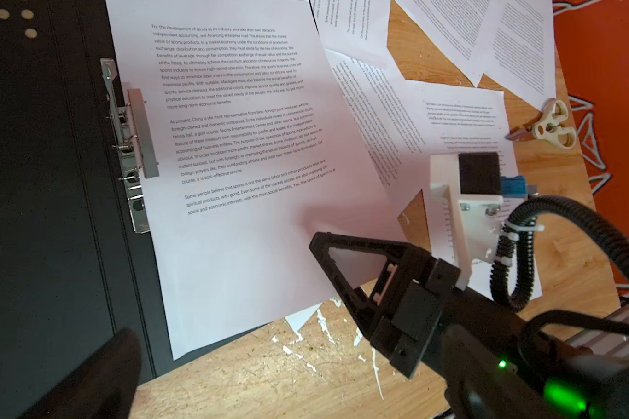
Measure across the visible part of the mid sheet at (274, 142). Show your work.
Real size ≈ 21.6 cm
Endpoints: (158, 164), (356, 127)
Size in the image = √((356 − 158)² + (164 − 127)²) = 201 px
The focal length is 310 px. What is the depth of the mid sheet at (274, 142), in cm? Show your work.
Depth = focal length × real size ÷ size in the image = 310 × 21.6 ÷ 201 = 33.3 cm
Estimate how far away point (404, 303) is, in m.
0.218
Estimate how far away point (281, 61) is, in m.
0.335
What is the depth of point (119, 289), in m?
0.239
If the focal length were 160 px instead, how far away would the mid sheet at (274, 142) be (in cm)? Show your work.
Depth = focal length × real size ÷ size in the image = 160 × 21.6 ÷ 201 = 17.2 cm
